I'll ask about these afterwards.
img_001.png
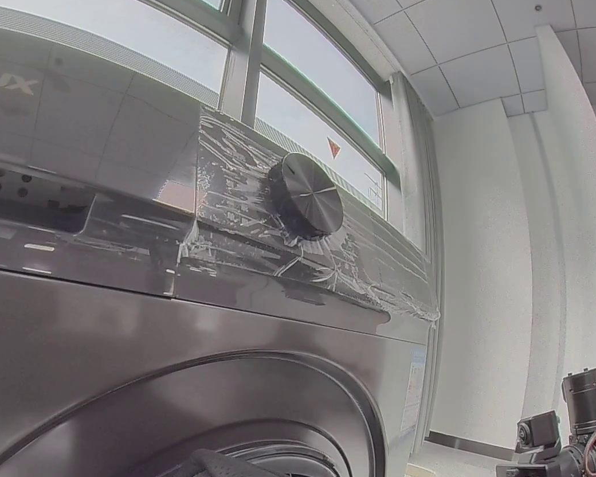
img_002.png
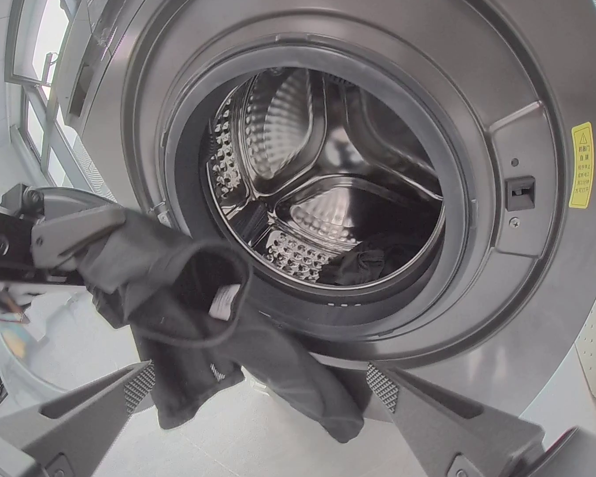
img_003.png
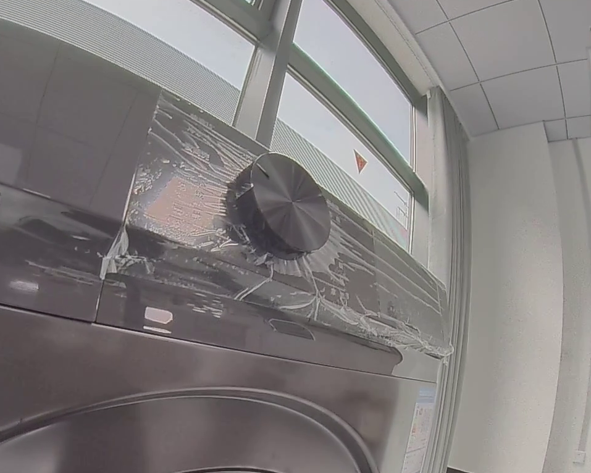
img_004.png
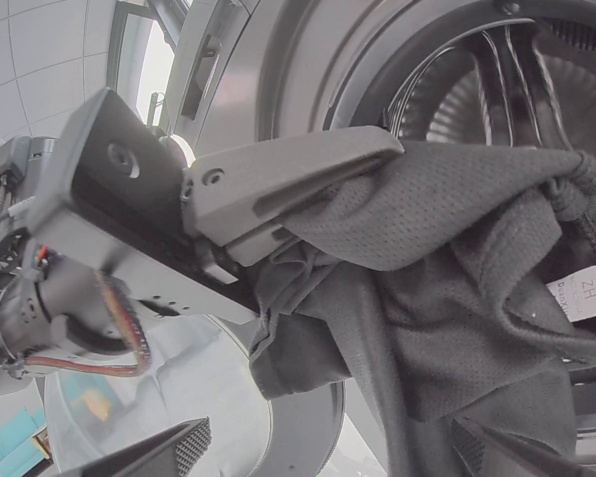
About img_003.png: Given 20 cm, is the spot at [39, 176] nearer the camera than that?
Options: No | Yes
Yes
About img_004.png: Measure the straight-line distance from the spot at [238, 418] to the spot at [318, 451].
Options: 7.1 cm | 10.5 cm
10.5 cm
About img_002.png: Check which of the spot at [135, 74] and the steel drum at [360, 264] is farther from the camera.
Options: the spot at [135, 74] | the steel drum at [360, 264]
the steel drum at [360, 264]
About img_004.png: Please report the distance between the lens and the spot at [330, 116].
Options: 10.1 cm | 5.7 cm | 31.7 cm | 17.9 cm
17.9 cm
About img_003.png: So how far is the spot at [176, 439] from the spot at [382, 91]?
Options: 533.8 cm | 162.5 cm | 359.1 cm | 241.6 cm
241.6 cm
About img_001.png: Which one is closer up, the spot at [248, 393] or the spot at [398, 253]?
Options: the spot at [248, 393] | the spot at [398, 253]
the spot at [248, 393]
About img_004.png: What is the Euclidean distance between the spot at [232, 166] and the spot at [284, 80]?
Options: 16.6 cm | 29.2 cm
16.6 cm
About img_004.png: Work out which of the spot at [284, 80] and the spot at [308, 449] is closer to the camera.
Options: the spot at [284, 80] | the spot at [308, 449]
the spot at [284, 80]
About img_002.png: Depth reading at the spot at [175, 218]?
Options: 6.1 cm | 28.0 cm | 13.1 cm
28.0 cm
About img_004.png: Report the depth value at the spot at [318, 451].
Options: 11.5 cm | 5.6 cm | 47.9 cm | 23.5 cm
23.5 cm
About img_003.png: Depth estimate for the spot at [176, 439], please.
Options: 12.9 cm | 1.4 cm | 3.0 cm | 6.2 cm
12.9 cm
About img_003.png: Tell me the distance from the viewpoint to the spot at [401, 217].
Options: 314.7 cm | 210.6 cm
210.6 cm
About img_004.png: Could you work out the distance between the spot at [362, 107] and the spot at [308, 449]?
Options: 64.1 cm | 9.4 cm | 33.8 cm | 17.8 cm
33.8 cm
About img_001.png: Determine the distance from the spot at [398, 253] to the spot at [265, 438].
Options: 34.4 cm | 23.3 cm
23.3 cm
